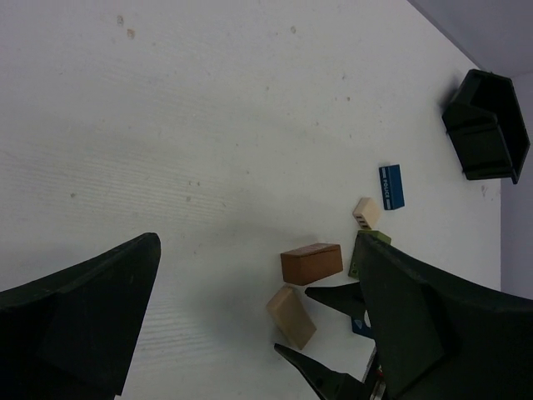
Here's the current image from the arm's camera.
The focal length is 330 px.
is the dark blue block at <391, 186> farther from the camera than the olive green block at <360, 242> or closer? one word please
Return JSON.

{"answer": "farther"}

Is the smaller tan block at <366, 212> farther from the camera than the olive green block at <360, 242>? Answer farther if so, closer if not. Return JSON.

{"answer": "farther"}

